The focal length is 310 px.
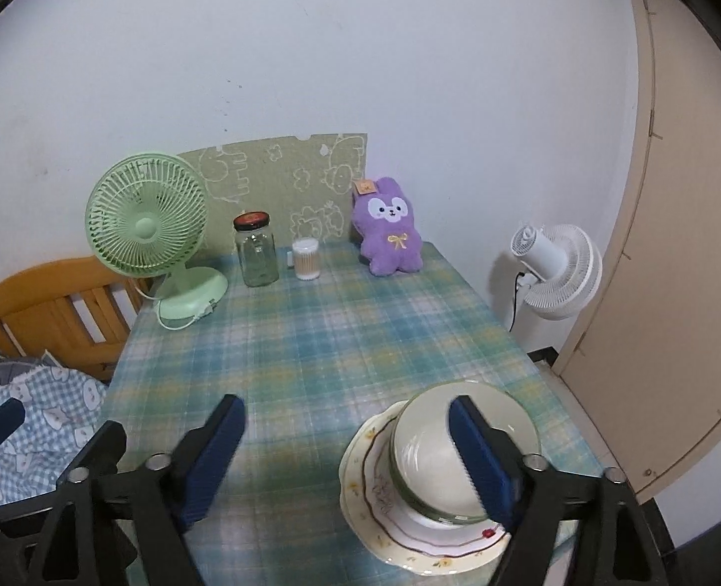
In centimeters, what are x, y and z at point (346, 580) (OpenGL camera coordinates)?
(-1.0, -27.9, -20.1)

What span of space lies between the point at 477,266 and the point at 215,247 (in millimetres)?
754

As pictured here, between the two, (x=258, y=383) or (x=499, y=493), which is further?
(x=258, y=383)

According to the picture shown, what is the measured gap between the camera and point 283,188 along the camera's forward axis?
0.645 m

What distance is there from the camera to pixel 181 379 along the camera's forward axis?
40.1 centimetres

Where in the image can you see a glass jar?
(256, 250)

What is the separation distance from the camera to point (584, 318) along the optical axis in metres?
1.139

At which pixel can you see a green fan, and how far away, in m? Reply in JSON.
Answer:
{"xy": [149, 234], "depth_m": 0.378}

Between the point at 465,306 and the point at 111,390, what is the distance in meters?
0.661

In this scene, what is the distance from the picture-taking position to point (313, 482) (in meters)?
0.294

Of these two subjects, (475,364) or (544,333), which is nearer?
(475,364)

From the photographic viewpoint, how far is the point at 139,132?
46.3 centimetres

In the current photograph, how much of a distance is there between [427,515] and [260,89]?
0.712 metres

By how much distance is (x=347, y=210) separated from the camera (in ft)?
2.341

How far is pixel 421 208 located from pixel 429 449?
25.53 inches

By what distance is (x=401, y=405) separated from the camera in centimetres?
34.2

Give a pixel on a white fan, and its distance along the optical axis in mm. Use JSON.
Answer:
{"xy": [555, 270], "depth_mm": 717}

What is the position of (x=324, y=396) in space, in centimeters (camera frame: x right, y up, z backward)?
(-4.8, -13.9, -39.6)

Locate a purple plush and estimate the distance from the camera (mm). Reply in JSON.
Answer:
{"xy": [391, 228], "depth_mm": 628}

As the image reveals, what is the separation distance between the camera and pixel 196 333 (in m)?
0.489

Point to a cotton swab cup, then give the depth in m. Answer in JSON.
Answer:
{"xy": [307, 259], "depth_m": 0.605}

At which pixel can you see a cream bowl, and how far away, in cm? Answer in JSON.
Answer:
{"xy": [428, 454], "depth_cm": 21.1}
